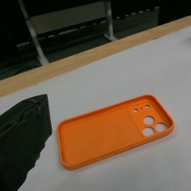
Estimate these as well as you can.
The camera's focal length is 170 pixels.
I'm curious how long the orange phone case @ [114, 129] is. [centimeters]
approximately 15.5 centimetres
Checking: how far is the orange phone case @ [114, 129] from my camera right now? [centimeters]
approximately 24.2 centimetres
